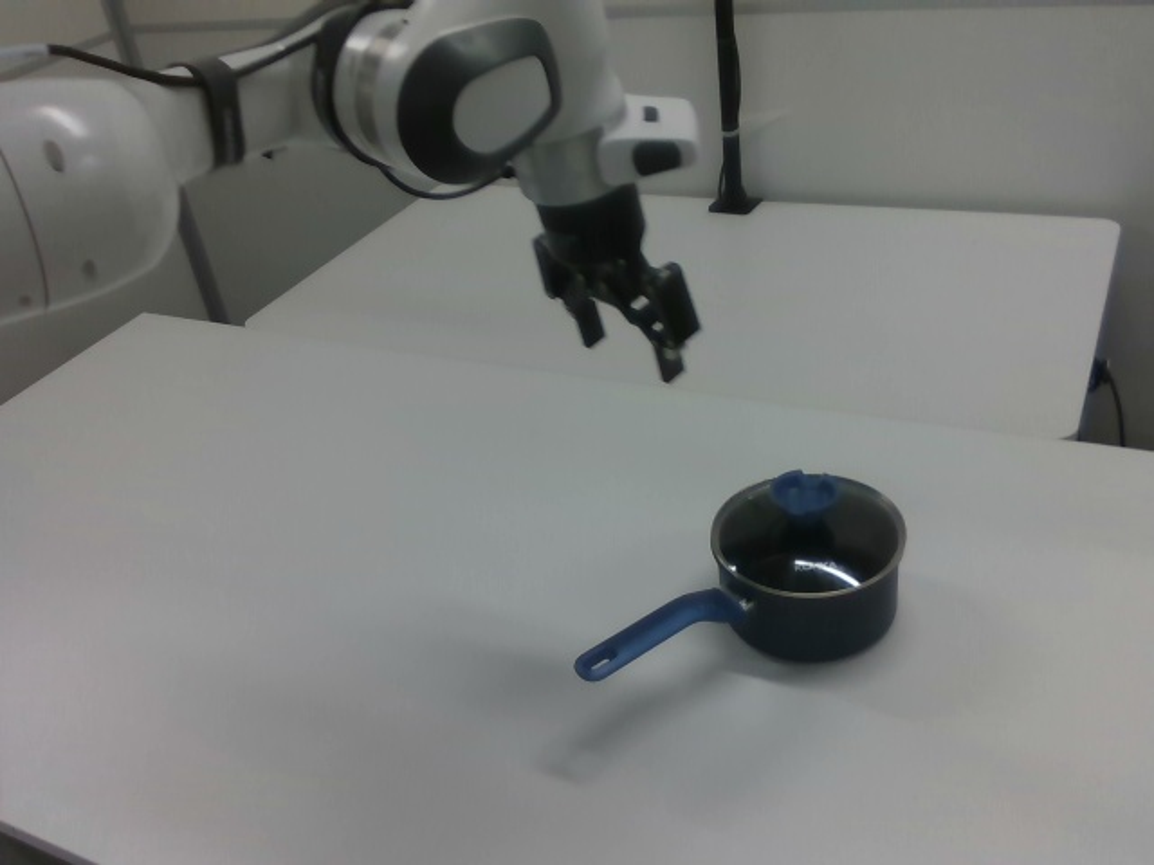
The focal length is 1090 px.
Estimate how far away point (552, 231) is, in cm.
77.8
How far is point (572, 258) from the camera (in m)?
0.78
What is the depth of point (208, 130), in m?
0.66
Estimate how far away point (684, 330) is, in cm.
80.3
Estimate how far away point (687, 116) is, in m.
0.74
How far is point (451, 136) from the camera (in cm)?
63.8
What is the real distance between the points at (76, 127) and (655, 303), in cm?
40.0
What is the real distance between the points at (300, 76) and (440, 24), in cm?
11.5
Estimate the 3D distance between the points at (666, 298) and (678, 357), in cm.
6.8
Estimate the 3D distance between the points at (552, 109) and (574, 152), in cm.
4.5
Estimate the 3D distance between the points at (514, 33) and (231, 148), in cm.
18.9
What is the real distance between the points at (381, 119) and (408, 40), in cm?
4.8
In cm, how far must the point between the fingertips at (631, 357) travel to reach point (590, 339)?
4.4
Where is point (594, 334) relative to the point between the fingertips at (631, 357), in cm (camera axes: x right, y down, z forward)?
-3.0, -2.1, 2.4
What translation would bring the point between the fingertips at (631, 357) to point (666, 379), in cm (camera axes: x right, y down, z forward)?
2.4, 1.9, -4.0
